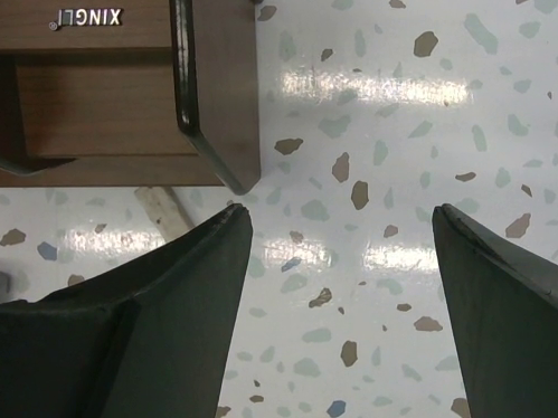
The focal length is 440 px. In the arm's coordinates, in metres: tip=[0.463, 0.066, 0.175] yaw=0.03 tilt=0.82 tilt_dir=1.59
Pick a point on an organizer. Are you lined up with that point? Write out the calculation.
Organizer: pixel (112, 51)
Going straight down, the gripper lands at: (339, 171)
Offset right in the picture: about -0.091 m
Offset up in the picture: about 0.060 m
Picture right, in the arm's axes = (cos(yaw), sin(yaw)) = (cos(0.03), sin(0.03)) = (1.000, 0.030)
Picture up, in the arm's axes = (-sin(yaw), cos(yaw)) = (-0.030, 1.000)
Move = offset right * picture right + offset up * picture up = -0.091 * (1.000, 0.030) + 0.060 * (-0.030, 1.000) = (-0.093, 0.057) m
Target = tip + move = (0.463, 0.066) + (-0.093, 0.057) = (0.370, 0.123) m
Length of the move = sqrt((-0.093)^2 + 0.057^2) = 0.109 m
Lined up (within 0.02 m)? 0.109 >= 0.02, so no
